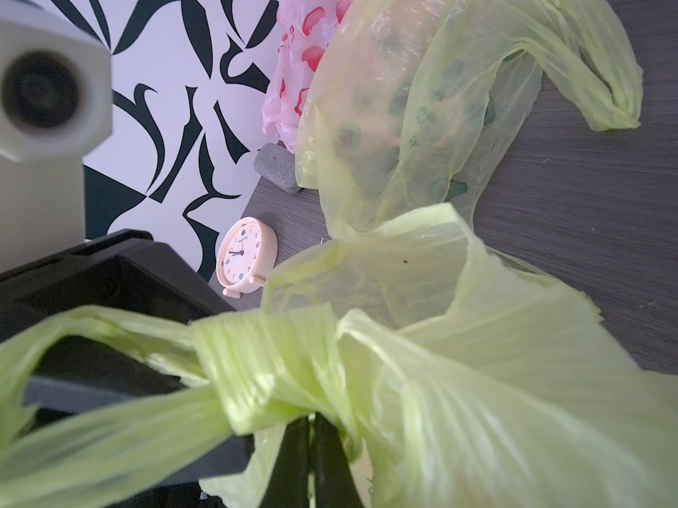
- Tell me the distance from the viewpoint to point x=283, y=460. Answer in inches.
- About 2.6 inches.
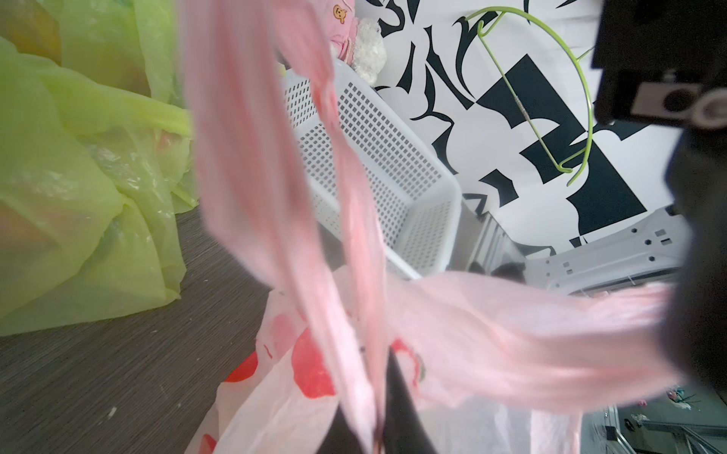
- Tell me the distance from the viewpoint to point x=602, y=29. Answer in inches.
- About 3.0 inches.
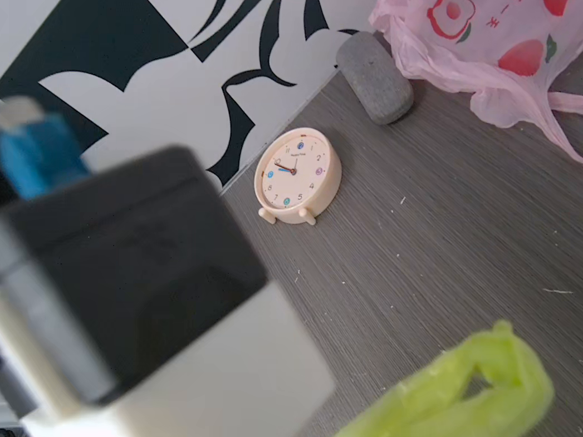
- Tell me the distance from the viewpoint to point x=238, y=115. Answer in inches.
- About 25.4 inches.
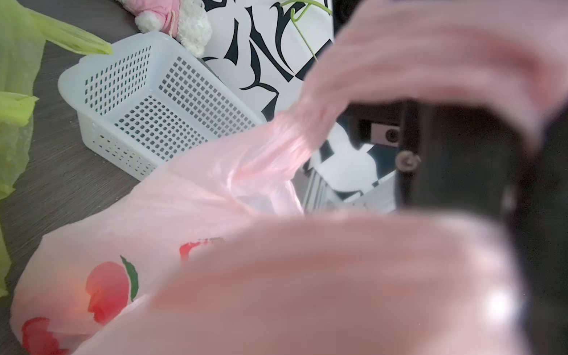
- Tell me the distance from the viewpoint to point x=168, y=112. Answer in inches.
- About 20.0 inches.
